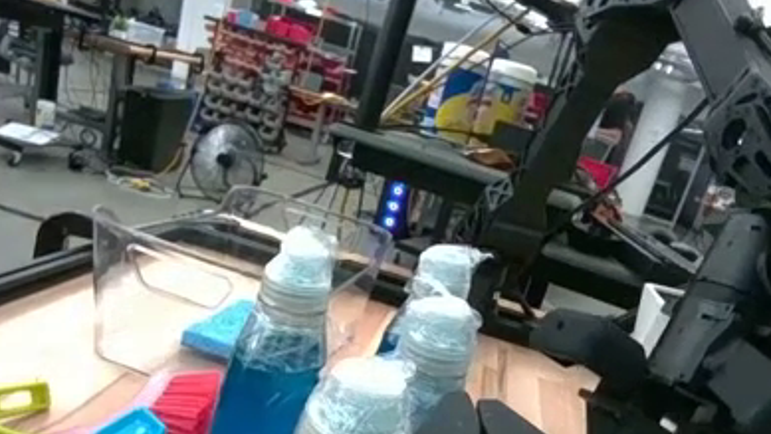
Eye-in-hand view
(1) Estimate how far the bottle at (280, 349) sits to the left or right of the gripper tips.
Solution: 75 millimetres to the left
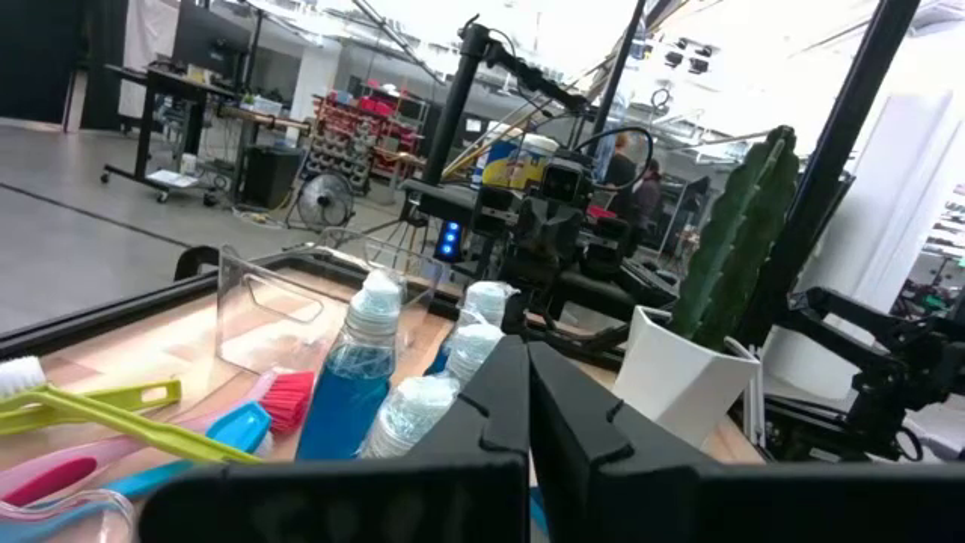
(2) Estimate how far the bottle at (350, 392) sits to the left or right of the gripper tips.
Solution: 92 millimetres to the left
